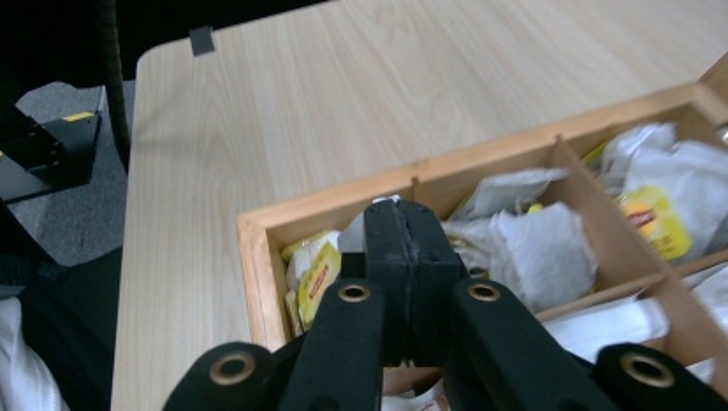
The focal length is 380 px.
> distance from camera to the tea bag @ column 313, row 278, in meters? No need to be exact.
0.16 meters.
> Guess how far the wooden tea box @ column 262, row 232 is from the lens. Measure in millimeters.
161 millimeters.
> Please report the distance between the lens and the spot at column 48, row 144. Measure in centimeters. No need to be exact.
111 centimeters.
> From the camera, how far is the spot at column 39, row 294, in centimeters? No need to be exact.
29 centimeters.
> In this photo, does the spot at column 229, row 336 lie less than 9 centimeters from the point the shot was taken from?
No.
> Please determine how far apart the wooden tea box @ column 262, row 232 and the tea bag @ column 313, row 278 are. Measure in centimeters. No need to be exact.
3 centimeters.
